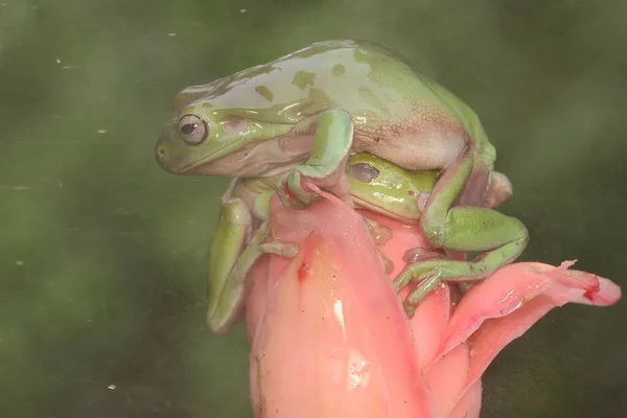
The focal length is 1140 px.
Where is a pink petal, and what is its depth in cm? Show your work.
Pixel: (515, 308)
Edges: (430, 369), (588, 273)
Span in pixels = sqrt((588 - 430)**2 + (369 - 273)**2) = 185 px
Actual span ~ 4.0 cm
Depth = focal length * actual span / span in pixels = 1140 * 4.0 / 185 = 24.6 cm
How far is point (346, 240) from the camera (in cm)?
24.0
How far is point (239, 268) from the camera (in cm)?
25.4
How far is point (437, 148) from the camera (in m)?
0.25
